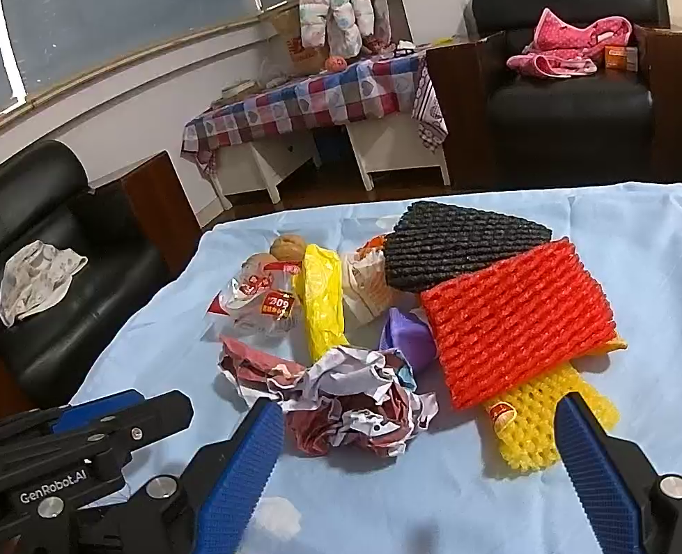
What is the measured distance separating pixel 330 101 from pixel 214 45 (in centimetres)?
102.5

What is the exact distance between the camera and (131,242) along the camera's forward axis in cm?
115.5

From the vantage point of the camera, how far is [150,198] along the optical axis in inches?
43.84

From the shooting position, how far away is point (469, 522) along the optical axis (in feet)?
0.533

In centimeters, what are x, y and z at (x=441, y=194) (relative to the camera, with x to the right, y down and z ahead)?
(37.1, -31.4, 156.3)

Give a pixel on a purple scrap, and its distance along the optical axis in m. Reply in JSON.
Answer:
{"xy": [409, 339], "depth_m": 0.239}

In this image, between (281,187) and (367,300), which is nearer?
(367,300)

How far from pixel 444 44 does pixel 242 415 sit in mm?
1476

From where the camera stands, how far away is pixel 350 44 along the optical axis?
5.285ft

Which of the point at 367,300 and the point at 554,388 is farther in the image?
the point at 367,300

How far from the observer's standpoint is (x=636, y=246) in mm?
263

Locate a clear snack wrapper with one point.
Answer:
(263, 304)

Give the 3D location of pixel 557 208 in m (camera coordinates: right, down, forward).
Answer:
(0.177, -0.059, 0.319)

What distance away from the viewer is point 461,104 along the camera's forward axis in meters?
1.318

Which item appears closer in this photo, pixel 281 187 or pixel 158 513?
pixel 158 513

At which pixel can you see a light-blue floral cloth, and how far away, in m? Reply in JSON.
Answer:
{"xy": [660, 279], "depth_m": 0.230}

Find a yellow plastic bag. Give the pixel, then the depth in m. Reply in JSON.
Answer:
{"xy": [322, 306], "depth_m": 0.270}

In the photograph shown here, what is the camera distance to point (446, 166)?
154.5cm

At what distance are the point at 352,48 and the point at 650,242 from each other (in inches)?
65.30

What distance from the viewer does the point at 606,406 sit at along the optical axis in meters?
0.164

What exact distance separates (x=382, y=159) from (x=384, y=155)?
0.024 metres
